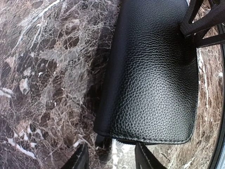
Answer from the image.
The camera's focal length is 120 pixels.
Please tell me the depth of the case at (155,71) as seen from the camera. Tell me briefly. It's roughly 10.2 cm from the lens.
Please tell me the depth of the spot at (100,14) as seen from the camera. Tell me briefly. It's roughly 13.6 cm from the lens.
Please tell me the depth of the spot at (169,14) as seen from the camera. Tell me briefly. It's roughly 12.0 cm from the lens.
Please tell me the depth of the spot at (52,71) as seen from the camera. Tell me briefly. It's roughly 11.5 cm from the lens.
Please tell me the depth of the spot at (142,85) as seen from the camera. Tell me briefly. It's roughly 9.8 cm from the lens.
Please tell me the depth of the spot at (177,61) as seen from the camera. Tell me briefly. It's roughly 10.9 cm from the lens.
